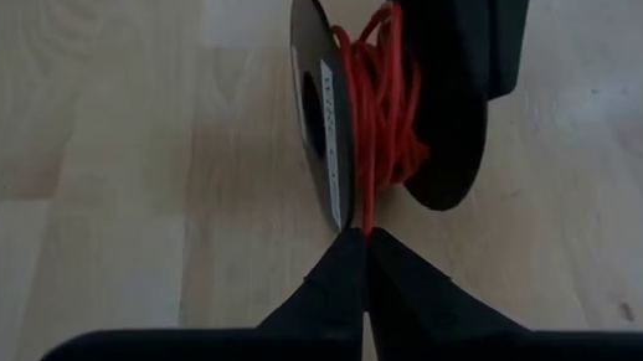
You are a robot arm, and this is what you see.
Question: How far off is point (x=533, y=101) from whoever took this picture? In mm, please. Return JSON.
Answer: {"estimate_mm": 166}

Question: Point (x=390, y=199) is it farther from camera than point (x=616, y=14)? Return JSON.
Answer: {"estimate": false}

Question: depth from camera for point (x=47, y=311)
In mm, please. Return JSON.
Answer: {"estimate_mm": 115}

